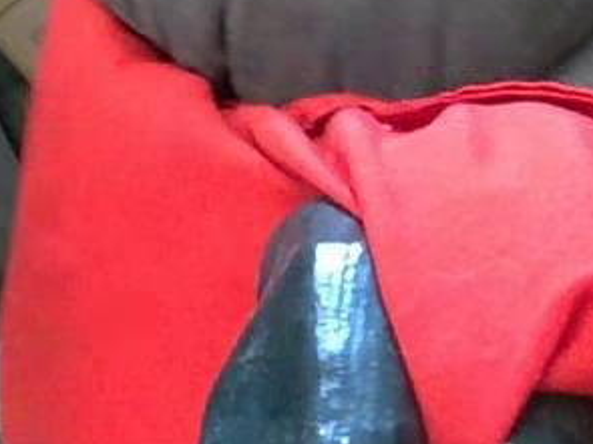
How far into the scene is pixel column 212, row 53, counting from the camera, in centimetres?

24.7 centimetres.

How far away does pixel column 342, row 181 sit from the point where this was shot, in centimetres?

7.9 centimetres.

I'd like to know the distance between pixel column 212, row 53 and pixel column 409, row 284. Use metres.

0.196 metres.

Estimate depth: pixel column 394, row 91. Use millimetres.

243 millimetres.

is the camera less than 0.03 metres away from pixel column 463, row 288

No.

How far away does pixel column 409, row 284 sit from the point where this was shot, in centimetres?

6.2 centimetres.

